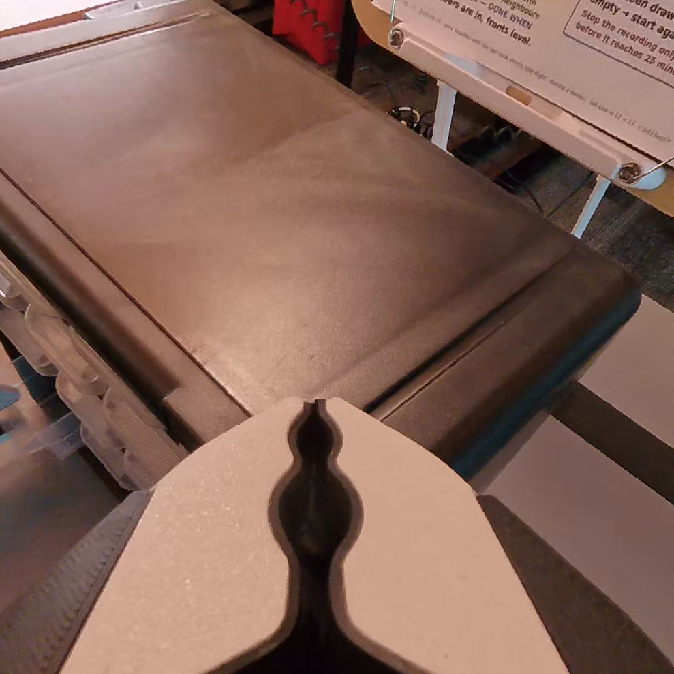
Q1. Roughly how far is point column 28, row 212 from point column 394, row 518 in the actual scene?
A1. 15.9 centimeters

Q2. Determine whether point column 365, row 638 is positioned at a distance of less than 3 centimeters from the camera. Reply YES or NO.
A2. NO

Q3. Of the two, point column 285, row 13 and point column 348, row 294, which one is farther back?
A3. Point column 285, row 13

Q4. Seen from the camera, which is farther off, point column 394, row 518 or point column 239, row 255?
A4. Point column 239, row 255

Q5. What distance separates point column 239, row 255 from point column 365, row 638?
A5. 13.9 centimeters

